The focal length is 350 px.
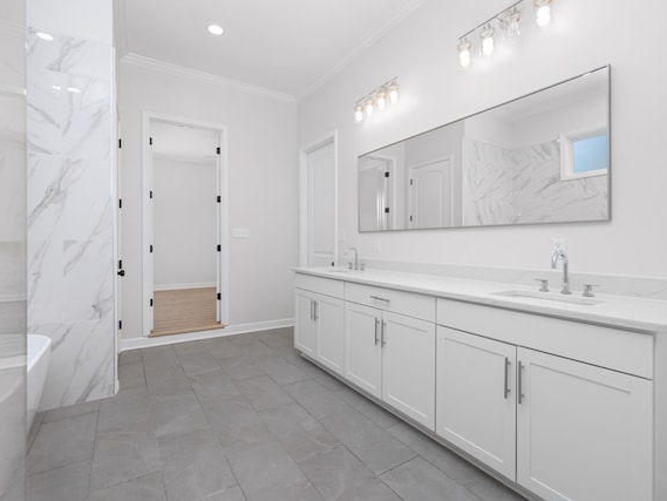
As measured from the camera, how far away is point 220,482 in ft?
4.99

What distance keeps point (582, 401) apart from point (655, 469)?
24 cm

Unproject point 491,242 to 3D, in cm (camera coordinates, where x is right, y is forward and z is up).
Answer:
(97, 212, 5)

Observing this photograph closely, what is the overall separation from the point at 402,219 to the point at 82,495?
8.09 feet

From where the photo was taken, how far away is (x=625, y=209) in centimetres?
156

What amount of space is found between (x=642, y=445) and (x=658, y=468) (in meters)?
0.09

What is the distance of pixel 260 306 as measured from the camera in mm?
4232

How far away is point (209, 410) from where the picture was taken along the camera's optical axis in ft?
7.23

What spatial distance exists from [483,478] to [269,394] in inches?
55.9

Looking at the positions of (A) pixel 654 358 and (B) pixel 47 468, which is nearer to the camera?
(A) pixel 654 358

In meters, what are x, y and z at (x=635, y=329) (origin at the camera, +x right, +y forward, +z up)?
(0.94, 1.08, -0.24)

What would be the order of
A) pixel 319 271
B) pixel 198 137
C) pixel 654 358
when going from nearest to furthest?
pixel 654 358
pixel 319 271
pixel 198 137

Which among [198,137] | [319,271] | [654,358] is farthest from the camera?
[198,137]

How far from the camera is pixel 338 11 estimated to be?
2.82m

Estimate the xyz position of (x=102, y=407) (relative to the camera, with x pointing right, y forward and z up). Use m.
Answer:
(-1.50, 2.25, -1.02)

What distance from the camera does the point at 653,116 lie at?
147cm

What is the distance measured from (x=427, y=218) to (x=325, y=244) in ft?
5.43

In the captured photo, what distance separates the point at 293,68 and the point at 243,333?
301 cm

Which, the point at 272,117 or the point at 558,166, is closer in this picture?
the point at 558,166

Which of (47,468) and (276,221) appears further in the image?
(276,221)

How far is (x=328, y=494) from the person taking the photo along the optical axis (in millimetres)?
1447

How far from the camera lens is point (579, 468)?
1.21 metres

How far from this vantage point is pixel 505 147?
204 cm
